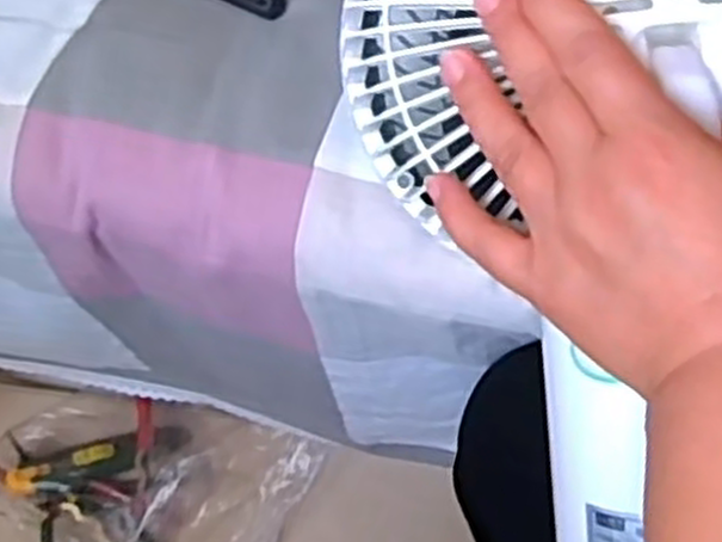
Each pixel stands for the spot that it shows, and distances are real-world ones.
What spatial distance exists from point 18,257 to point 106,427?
0.31 m

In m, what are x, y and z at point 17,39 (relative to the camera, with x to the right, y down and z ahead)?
(-0.187, -0.128, 0.544)

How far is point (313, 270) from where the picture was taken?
472mm

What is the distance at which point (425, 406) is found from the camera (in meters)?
0.60

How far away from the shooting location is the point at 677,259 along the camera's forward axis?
271 mm

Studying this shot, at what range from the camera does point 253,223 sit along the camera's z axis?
48.0 cm

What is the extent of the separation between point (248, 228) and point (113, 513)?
1.416ft

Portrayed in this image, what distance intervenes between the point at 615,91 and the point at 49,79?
0.34 meters

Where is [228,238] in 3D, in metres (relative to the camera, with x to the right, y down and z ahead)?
(-0.066, -0.017, 0.488)

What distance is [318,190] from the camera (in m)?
0.47

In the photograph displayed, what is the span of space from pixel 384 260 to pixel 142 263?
0.474ft

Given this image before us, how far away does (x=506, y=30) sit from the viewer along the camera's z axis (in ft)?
1.04

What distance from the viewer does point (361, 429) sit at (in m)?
0.65

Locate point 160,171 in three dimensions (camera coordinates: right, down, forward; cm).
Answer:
(-10.0, -5.1, 49.4)

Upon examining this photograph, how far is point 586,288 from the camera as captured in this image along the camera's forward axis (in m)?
0.29

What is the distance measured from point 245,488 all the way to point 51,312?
0.872 feet

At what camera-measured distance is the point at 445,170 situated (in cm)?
34.7

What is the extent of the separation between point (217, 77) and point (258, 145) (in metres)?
0.05
